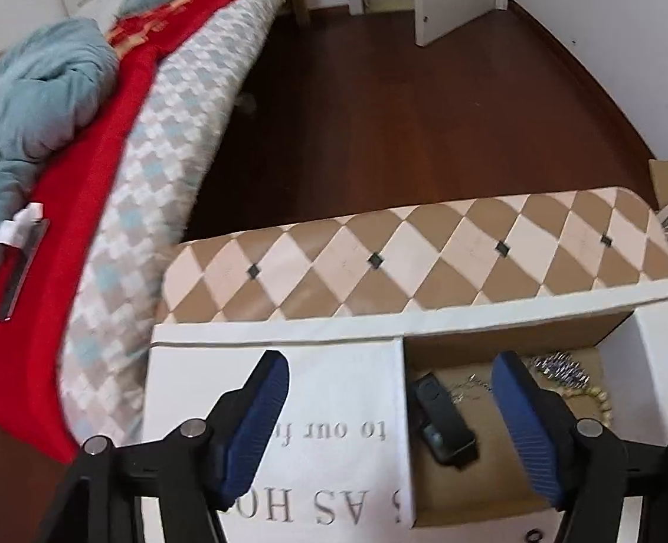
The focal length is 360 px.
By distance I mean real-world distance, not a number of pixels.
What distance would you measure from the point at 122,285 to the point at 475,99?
124.1cm

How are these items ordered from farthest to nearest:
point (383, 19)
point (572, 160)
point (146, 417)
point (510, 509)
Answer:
point (383, 19)
point (572, 160)
point (146, 417)
point (510, 509)

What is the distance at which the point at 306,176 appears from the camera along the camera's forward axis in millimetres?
1061

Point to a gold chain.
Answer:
[605, 398]

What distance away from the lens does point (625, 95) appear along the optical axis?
84.3cm

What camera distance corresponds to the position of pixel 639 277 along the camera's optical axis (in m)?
0.267

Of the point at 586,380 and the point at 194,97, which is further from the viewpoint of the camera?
the point at 194,97

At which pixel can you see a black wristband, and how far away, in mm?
[445, 419], 208 mm

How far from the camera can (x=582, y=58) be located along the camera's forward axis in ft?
3.441

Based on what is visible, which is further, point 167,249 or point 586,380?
point 167,249

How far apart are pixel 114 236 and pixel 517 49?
1740 mm

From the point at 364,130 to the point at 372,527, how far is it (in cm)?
112.0

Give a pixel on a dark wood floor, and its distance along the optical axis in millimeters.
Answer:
[415,107], 1150 millimeters

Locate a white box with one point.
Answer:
(280, 425)

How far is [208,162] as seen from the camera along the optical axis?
56.1 centimetres

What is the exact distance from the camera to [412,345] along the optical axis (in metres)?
0.233

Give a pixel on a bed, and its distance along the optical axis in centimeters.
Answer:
[91, 189], 42.5 centimeters

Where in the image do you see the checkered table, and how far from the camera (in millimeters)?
[421, 248], 334 millimeters

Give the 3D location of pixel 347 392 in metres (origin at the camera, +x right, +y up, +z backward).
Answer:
(0.009, -0.097, -0.282)

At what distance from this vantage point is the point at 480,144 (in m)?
1.010

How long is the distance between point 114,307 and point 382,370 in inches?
12.21

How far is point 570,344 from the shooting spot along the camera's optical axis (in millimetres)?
242

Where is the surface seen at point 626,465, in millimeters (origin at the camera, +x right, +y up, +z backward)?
(61, -44, -51)
